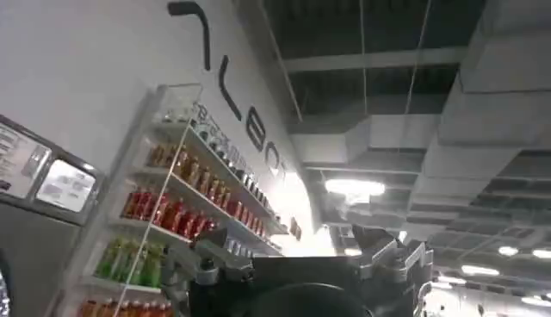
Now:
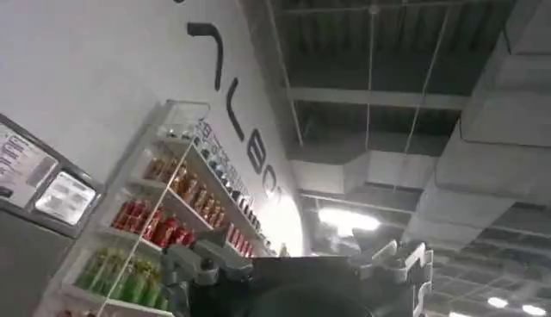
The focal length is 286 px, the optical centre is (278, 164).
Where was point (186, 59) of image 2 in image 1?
[171, 40]
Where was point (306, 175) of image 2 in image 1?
[309, 147]
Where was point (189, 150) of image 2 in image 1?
[187, 133]
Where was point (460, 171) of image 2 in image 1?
[462, 126]
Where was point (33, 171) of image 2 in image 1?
[27, 162]
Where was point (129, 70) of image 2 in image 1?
[115, 58]
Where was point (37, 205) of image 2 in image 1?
[37, 195]
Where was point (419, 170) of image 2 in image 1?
[421, 129]
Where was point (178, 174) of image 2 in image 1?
[179, 158]
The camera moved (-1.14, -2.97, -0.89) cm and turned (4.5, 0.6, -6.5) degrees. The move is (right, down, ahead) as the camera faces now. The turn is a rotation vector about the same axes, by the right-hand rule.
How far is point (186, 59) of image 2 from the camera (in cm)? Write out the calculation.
Same point in image 1: (171, 40)
Lens distortion: small
Corrected for the turn = (171, 40) rotated by (-4.5, -0.6, 6.5) degrees = (184, 54)
Shift in y = 54 - 59 = -5 px, too small to triangulate
Depth by eye ≈ 220.8 cm
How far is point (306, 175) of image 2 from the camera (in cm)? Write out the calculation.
Same point in image 1: (309, 147)
Lens distortion: small
Corrected for the turn = (309, 147) rotated by (-4.5, -0.6, 6.5) degrees = (306, 173)
Shift in y = 173 - 175 = -2 px, too small to triangulate
Depth by eye ≈ 541.3 cm
